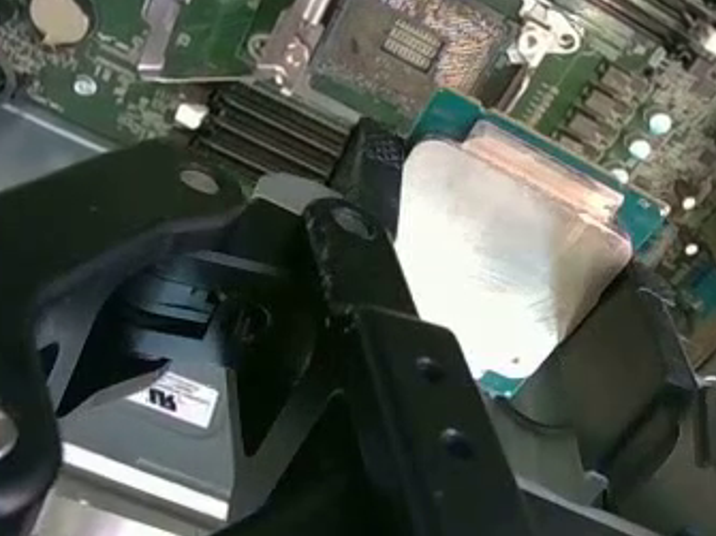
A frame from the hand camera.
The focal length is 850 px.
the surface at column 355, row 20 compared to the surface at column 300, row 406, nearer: the surface at column 300, row 406
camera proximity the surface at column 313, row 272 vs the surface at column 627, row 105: the surface at column 313, row 272
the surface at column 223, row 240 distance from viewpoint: 4.1 inches
